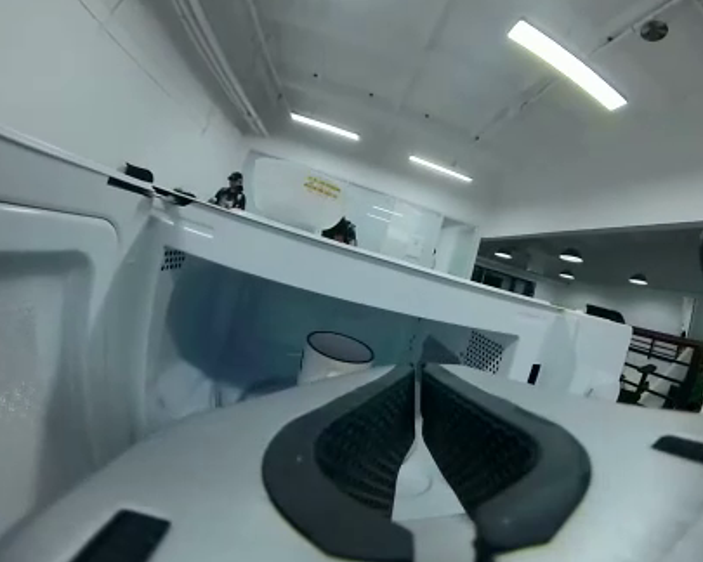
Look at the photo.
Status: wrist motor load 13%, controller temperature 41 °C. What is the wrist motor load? The wrist motor load is 13%.
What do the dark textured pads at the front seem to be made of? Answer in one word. Rubber
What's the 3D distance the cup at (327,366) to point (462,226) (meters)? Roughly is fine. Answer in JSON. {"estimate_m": 5.6}
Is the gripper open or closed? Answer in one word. Closed
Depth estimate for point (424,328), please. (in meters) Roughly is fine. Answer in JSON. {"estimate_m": 0.4}
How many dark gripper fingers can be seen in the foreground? There are two dark gripper fingers.
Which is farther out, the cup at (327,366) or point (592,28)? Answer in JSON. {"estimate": "point (592,28)"}
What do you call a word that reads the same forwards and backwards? It is called a palindrome.
